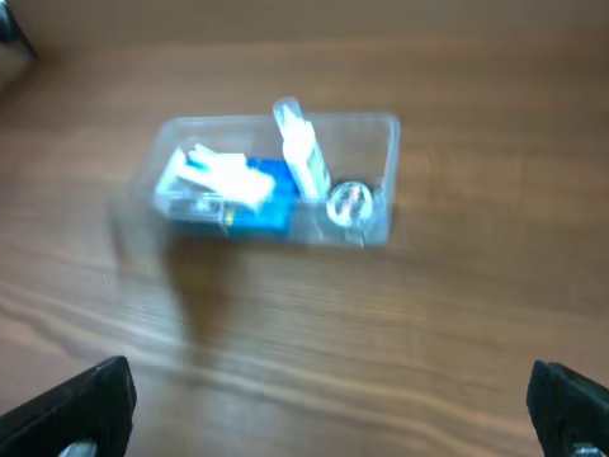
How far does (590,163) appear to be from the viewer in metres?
0.47

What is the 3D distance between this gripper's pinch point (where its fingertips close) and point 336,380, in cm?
34.1

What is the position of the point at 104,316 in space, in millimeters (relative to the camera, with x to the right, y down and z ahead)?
(-248, 110, 537)

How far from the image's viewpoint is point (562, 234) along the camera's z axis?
0.43m

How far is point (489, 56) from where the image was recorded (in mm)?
636

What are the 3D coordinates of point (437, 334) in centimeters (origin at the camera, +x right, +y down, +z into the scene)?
(13.6, 10.8, 41.0)

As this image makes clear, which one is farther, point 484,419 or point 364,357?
point 364,357

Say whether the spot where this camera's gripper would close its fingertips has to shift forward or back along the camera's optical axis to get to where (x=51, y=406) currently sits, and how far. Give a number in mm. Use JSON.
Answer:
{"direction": "back", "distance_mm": 22}

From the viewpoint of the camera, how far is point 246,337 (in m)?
0.47

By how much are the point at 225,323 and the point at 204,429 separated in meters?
0.11

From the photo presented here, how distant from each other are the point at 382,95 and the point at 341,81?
0.08 m

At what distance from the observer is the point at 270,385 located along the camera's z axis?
0.43 m

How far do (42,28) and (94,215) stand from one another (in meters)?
0.62

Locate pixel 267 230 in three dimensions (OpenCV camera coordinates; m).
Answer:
(-0.045, 0.002, 0.518)

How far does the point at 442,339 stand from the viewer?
0.41 metres

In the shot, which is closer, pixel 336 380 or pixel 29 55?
pixel 336 380

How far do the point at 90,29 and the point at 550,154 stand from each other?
3.173 ft

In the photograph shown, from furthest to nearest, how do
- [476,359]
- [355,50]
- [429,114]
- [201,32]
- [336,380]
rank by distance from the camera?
[201,32] → [355,50] → [429,114] → [336,380] → [476,359]

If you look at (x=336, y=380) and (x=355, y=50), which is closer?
(x=336, y=380)

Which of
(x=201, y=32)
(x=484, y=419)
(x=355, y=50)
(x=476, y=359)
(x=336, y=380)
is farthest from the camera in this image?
(x=201, y=32)

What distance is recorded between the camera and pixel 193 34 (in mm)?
867

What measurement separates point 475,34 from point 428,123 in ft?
0.74

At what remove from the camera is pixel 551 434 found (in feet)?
0.27

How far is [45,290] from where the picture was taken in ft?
1.94

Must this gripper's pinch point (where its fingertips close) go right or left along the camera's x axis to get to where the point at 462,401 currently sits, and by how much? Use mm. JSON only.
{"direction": "right", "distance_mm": 139}

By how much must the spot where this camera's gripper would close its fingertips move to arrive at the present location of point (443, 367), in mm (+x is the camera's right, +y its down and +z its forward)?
(128, 101, 297)

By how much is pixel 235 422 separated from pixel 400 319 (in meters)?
0.20
